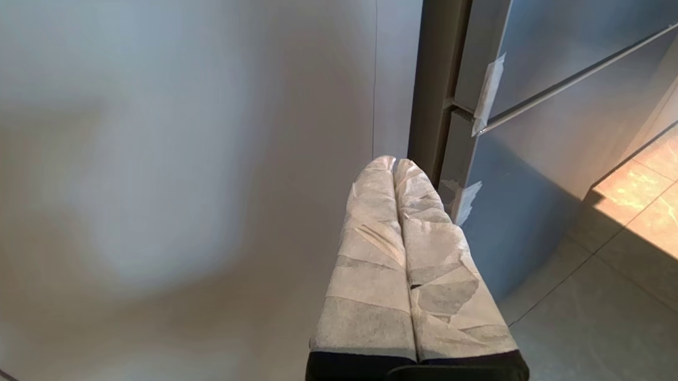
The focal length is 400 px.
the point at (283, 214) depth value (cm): 50.0
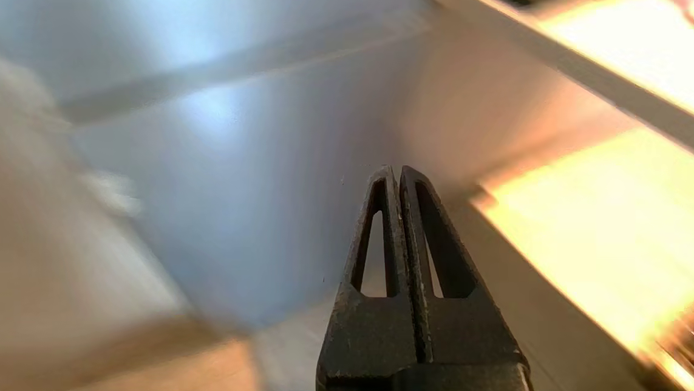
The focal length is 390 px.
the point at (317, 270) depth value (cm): 110.3
